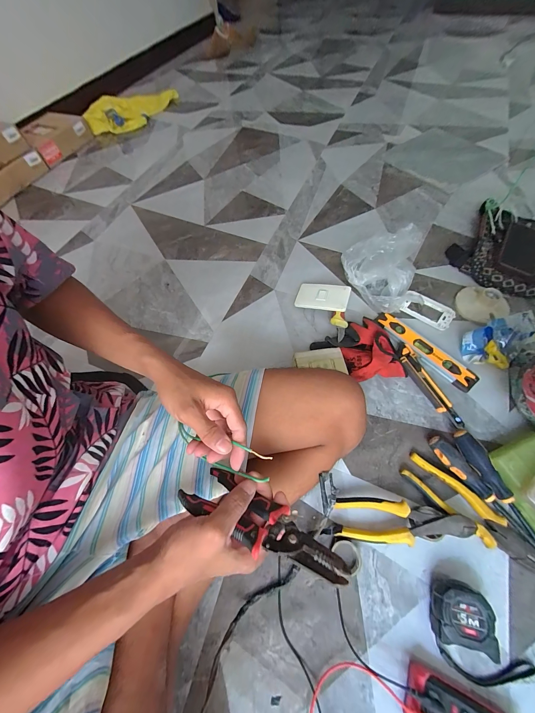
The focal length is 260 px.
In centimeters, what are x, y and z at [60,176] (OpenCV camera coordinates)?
(-81.6, -71.2, 100.9)

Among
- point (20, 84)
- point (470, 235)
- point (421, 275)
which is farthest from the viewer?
point (20, 84)

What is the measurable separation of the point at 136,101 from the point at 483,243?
5.382 feet

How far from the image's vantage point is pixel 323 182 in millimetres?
860

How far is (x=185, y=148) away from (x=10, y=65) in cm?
63.6

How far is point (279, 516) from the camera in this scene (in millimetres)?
259

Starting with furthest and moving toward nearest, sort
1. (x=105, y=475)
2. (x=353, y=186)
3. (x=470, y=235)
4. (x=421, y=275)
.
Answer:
(x=353, y=186) > (x=470, y=235) > (x=421, y=275) > (x=105, y=475)

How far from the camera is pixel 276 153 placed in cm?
97.6

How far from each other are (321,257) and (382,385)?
1.275ft

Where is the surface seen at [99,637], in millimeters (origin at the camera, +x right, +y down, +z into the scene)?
(-135, 226, 205)

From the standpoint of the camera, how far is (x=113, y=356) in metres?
0.313

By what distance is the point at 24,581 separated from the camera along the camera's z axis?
255mm

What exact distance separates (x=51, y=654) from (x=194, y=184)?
1.085m

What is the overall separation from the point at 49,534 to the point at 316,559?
27.1 centimetres

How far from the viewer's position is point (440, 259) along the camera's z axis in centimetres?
67.0

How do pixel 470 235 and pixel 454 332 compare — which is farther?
pixel 470 235

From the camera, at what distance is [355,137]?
3.437 feet

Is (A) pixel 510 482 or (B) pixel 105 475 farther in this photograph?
(A) pixel 510 482

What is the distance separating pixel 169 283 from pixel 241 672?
29.25 inches

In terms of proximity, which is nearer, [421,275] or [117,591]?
[117,591]

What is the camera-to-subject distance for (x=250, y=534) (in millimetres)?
234

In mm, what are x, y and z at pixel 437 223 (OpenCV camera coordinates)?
(498, -389, 748)

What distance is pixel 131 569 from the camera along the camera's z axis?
0.231m
